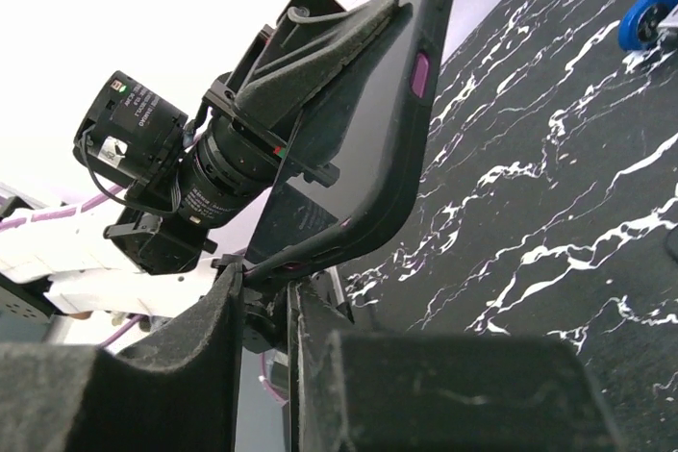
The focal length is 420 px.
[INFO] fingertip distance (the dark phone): 5.0cm
